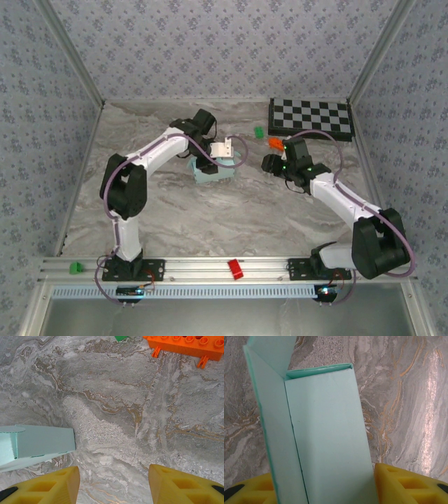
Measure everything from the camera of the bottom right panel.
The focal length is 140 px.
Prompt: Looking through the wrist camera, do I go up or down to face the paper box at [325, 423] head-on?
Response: Up

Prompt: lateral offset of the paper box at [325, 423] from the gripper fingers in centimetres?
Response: 0.8cm to the left

